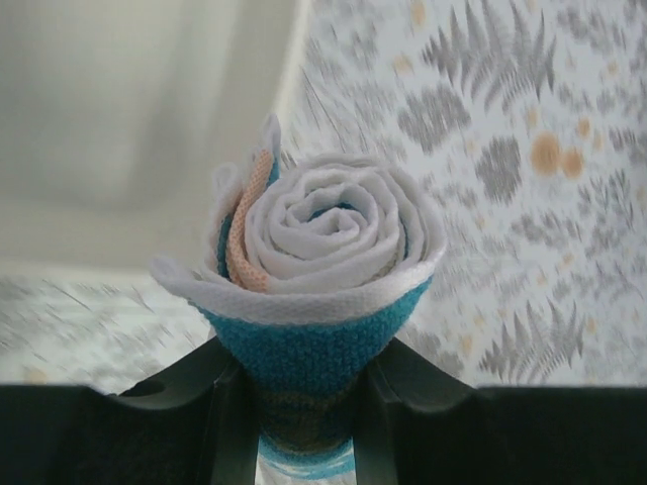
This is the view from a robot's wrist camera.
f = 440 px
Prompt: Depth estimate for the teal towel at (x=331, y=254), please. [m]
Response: 0.092 m.

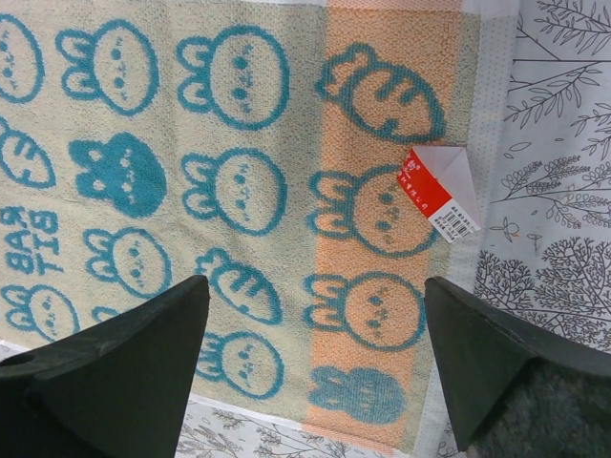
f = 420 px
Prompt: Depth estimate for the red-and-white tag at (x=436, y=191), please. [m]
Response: 0.190 m.

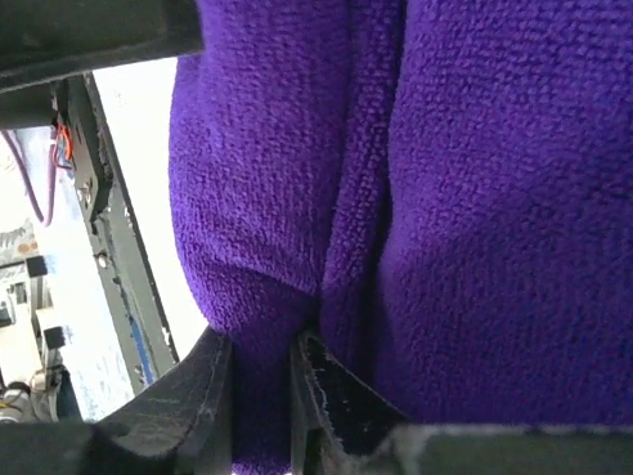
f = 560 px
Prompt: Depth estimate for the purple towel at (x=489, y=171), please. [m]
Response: 0.089 m.

